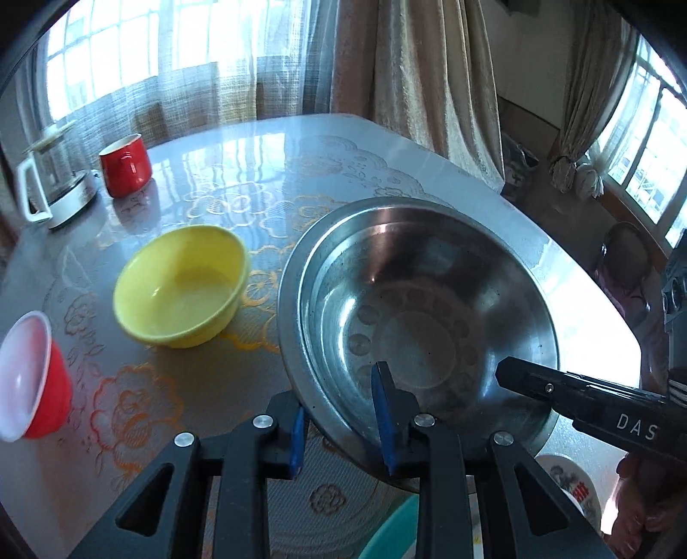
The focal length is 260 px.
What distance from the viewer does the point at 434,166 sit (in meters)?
0.454

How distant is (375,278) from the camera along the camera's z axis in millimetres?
180

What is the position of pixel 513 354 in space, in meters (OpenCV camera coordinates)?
(0.122, 0.038, 0.155)

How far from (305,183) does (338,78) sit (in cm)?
67.2

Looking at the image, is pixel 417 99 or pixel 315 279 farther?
pixel 417 99

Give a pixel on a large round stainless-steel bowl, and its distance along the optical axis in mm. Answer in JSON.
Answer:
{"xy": [411, 318], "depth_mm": 178}

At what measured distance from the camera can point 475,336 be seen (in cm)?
17.4

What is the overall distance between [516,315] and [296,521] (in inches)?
7.91

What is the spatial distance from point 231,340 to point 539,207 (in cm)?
221.6

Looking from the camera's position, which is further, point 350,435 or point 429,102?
point 429,102

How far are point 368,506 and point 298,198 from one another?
0.325 metres

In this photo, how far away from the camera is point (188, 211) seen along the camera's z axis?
0.280 m

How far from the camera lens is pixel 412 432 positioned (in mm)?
73

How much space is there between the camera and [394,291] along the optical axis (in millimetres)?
184

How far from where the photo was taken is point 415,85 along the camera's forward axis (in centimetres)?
63.6

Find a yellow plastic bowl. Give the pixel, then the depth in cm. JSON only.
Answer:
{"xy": [181, 287], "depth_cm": 20.5}

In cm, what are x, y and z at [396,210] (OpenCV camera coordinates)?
(3.6, -5.8, 16.1)

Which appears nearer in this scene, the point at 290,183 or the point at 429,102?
the point at 290,183

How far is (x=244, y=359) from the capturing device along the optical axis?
0.589 feet

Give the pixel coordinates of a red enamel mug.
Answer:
(125, 165)
